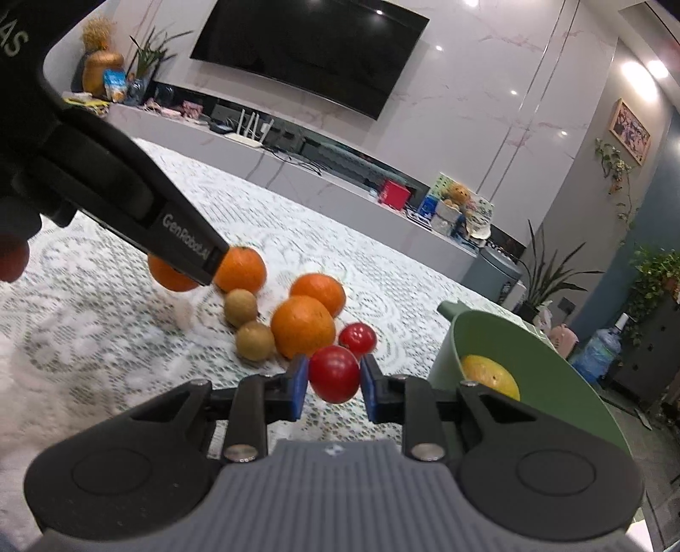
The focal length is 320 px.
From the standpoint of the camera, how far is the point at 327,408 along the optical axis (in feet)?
0.653

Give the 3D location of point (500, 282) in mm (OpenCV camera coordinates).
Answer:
(788, -16, 1387)

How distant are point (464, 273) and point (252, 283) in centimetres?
158.2

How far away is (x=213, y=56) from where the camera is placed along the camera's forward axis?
1.419 m

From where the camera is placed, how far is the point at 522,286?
1.637 metres

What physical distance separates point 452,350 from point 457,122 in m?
1.803

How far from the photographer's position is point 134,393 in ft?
0.462

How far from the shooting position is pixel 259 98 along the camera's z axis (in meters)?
1.595

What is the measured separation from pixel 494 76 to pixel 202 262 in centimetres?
201.6

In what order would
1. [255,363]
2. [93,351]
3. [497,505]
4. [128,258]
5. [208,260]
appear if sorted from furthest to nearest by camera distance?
[128,258] → [255,363] → [93,351] → [208,260] → [497,505]

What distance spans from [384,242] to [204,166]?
1.195 metres

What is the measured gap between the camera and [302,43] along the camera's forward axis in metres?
1.365

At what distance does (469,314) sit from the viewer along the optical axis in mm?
220

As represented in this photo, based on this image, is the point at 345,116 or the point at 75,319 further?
the point at 345,116

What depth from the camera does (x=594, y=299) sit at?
1.839 meters

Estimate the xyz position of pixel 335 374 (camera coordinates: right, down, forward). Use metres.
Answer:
(0.000, 0.041, 0.143)

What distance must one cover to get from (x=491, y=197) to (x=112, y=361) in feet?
6.468

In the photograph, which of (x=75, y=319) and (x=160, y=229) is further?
(x=75, y=319)

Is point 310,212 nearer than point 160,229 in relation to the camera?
No

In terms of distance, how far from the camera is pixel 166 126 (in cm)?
146.9

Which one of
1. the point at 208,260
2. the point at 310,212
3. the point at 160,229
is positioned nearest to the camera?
the point at 160,229

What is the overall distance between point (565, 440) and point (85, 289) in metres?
0.265

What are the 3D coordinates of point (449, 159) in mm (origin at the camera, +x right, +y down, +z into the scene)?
(649, -723, 1647)
